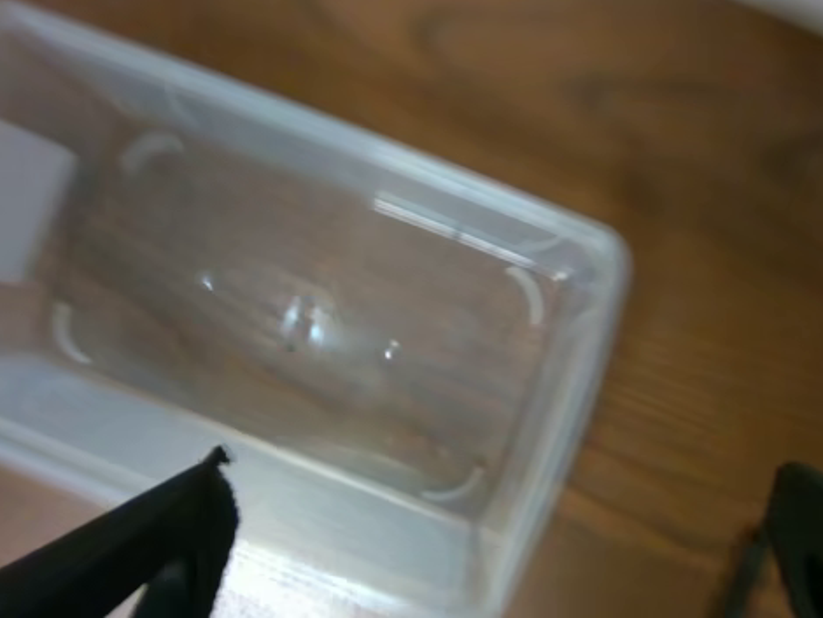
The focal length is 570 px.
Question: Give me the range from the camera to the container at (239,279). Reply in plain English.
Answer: Estimated at 34.6 cm.

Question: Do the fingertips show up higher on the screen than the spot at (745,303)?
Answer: No.

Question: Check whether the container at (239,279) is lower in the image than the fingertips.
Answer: No.

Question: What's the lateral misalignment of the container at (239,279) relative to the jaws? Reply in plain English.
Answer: 15.8 cm left, approximately.

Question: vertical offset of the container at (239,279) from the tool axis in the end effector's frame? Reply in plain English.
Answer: You'd move 6.1 cm down.

